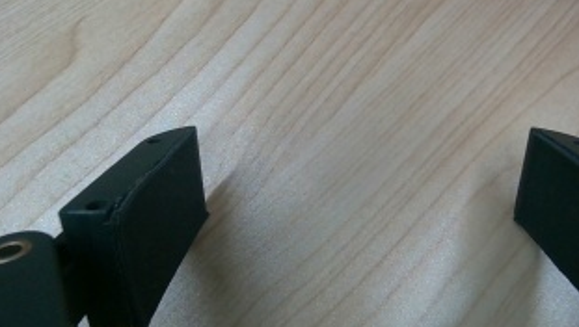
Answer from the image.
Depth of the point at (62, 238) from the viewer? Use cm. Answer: About 6.8 cm.
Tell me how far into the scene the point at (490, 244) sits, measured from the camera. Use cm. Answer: Close to 9.9 cm.
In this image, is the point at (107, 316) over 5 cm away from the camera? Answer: Yes.
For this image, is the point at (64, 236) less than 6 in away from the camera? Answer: Yes.
